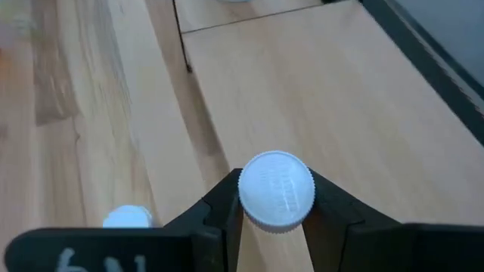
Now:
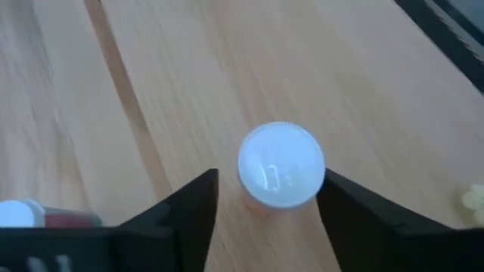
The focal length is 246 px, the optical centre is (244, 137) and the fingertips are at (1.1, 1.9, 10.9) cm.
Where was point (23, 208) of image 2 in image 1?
[138, 211]
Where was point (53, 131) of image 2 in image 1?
[128, 147]
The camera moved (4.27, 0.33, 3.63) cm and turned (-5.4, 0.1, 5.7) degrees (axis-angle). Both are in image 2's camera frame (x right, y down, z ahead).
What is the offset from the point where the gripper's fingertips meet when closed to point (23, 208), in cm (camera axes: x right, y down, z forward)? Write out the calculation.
Match in image 1: (138, 211)
Lens distortion: small
Without the rotation = (138, 211) rotated by (5.4, -0.1, -5.7) degrees = (147, 196)
Shift in x = 147 - 23 = 124 px
Pixels from centre = 147 - 244 = -97 px
Depth = (focal length * move right - pixels from centre * move ahead) / shift = (246 * 4.27 - (-97) * 3.63) / 124 = (1050.42 - (-352.11)) / 124 = 1402.53 / 124 = 11.3 cm
Right of the camera: about -10.3 cm
Down from the camera: about 3.3 cm
Offset = (right, down, depth) - fingertips = (-10.3, 3.3, 11.3) - (1.1, 1.9, 10.9) = (-11.4, 1.4, 0.4) cm
Would the fingertips close on that exact spot? no
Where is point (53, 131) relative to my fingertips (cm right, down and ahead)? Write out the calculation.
Match in image 1: (128, 147)
Lens distortion: small
Without the rotation = (128, 147) rotated by (5.4, -0.1, -5.7) degrees = (128, 135)
Shift in x = 128 - 53 = 75 px
Pixels from centre = 128 - 244 = -116 px
Depth = (focal length * move right - pixels from centre * move ahead) / shift = (246 * 4.27 - (-116) * 3.63) / 75 = (1050.42 - (-421.08)) / 75 = 1471.5 / 75 = 19.6 cm
Right of the camera: about -15.5 cm
Down from the camera: about -0.5 cm
Offset = (right, down, depth) - fingertips = (-15.5, -0.5, 19.6) - (1.1, 1.9, 10.9) = (-16.6, -2.4, 8.7) cm
Would the fingertips close on that exact spot? no
